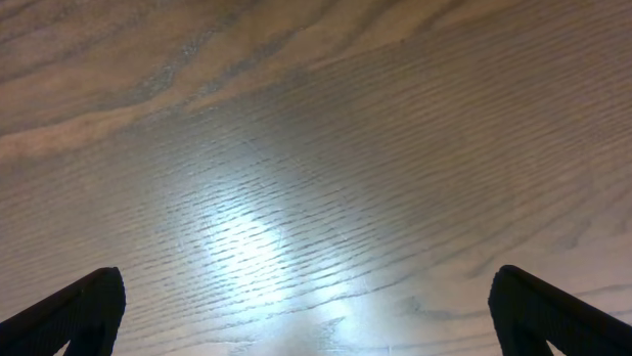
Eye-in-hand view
Of the point at 164,301 and the point at 12,150, which has the smaller depth?

The point at 12,150.

The point at 212,211 to the point at 164,301, how far?

8.4 cm.

Straight-line distance, the point at 12,150 to the point at 13,178?

1.8 cm.

distance the point at 332,229 and the point at 481,156

10.9 cm.

i need the depth for the point at 548,181

22.7 cm.

